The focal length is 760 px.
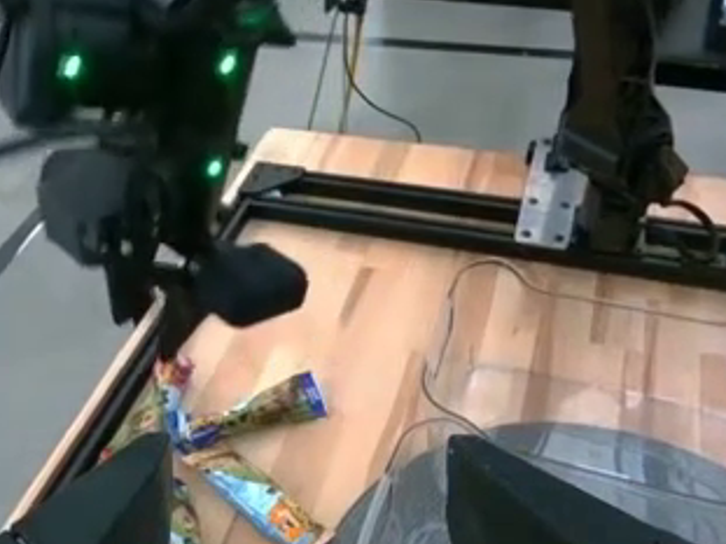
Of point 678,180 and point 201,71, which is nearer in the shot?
point 201,71

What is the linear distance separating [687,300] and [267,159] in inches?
18.44

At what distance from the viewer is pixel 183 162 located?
15.53 inches

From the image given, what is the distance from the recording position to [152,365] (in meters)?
0.668

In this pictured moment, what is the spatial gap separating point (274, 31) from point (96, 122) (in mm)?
106

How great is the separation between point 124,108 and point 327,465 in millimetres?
339

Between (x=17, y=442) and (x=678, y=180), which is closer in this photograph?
(x=678, y=180)

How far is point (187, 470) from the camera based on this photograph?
58.5cm

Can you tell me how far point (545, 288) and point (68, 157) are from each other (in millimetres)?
490

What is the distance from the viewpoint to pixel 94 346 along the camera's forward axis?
1.852 m

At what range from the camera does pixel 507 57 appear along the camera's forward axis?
9.666 ft

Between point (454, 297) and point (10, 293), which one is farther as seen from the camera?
point (10, 293)

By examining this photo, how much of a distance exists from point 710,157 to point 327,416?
1976 mm

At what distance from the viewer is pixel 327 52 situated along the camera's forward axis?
2893 mm

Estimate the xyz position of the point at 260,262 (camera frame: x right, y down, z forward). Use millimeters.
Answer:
(-59, -5, 422)

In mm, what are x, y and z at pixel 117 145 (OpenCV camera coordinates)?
(-124, -64, 373)

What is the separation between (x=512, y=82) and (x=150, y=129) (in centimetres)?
256.1

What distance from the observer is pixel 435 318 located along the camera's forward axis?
717 mm

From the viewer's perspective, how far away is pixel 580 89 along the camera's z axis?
0.647 metres

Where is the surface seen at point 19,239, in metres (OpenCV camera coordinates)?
(-1.042, -0.104, 2.180)

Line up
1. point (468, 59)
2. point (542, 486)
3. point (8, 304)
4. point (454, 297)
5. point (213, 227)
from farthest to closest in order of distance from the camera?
point (468, 59) → point (8, 304) → point (454, 297) → point (213, 227) → point (542, 486)

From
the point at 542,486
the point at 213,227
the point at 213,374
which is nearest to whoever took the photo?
the point at 542,486

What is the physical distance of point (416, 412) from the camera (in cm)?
63.6
